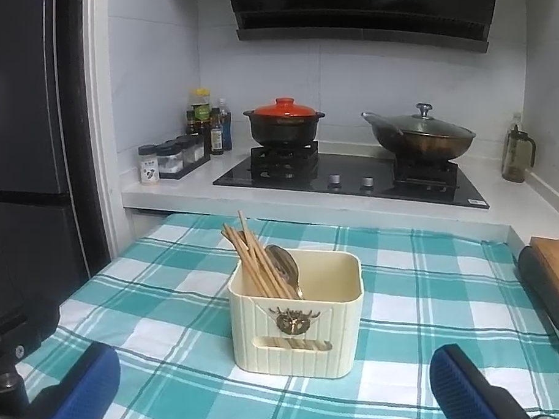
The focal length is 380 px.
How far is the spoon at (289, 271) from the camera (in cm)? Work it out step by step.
True span ≈ 7.6 cm
Edges: (273, 244), (301, 290)
Apparent span = √((301 − 273)² + (290 − 244)²) = 54 px
Distance = focal length × true span ÷ apparent span = 380 × 7.6 ÷ 54 = 53.5 cm
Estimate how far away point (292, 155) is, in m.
1.118
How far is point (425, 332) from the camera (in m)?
0.532
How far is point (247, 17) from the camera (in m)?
1.147
